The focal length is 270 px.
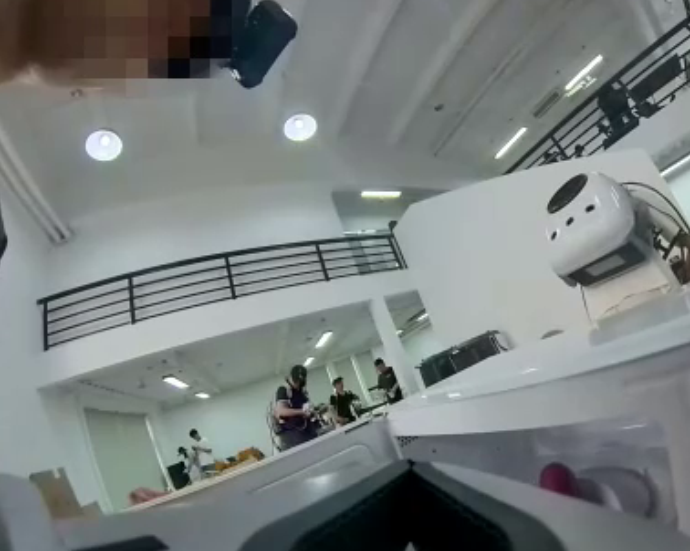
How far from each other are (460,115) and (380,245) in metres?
3.371

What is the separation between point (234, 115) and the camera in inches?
180.64

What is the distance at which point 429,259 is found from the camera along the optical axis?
433.9cm

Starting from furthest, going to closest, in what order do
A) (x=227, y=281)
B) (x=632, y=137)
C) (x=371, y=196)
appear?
(x=371, y=196) → (x=227, y=281) → (x=632, y=137)

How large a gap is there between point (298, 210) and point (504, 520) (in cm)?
522.4

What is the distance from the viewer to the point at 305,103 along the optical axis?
4.762 meters

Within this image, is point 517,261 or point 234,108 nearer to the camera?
point 517,261

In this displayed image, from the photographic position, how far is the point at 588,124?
294.4 cm

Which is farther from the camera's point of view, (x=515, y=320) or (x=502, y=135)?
(x=502, y=135)

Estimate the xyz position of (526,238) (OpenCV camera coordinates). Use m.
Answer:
(1.991, -0.501, 2.693)

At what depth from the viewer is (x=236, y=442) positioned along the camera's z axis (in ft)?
18.553

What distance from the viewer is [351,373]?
605.7 centimetres

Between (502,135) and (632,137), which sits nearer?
(632,137)

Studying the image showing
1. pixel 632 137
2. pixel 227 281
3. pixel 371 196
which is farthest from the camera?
pixel 371 196

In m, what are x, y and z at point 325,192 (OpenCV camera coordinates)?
(-0.384, -1.564, 5.367)

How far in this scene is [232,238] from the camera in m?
4.537

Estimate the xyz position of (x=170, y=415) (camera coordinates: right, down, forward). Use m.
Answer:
(-4.163, 2.934, 5.620)

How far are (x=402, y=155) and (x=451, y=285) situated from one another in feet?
12.030

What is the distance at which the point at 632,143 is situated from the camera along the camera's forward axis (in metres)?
2.219

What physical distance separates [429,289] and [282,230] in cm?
263.5

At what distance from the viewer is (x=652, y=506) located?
0.100 metres

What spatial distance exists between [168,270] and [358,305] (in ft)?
9.726

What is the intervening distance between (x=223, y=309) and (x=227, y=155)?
3026 millimetres
